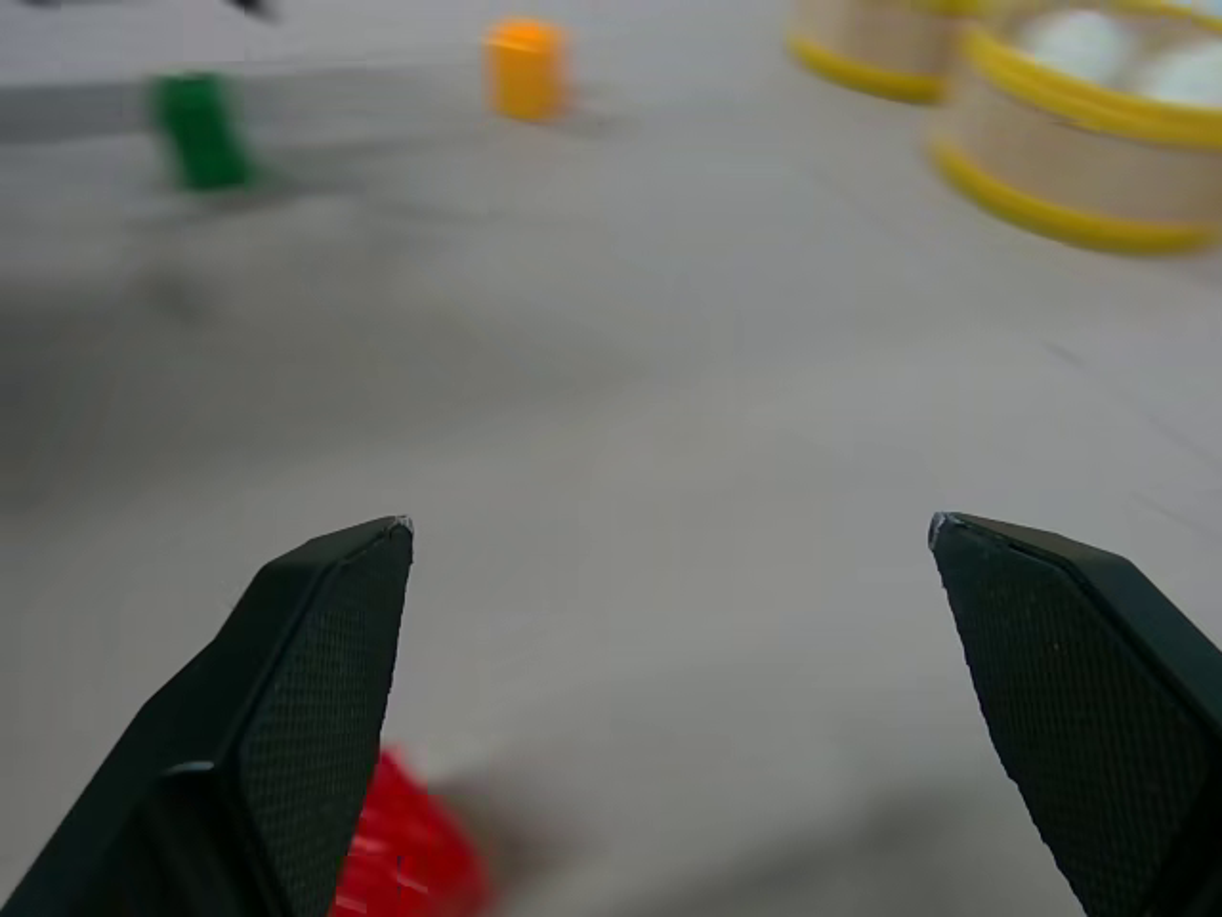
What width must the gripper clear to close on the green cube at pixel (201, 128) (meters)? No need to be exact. Roughly 0.03 m.
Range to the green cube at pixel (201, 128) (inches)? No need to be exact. The green cube at pixel (201, 128) sits about 12 in away.
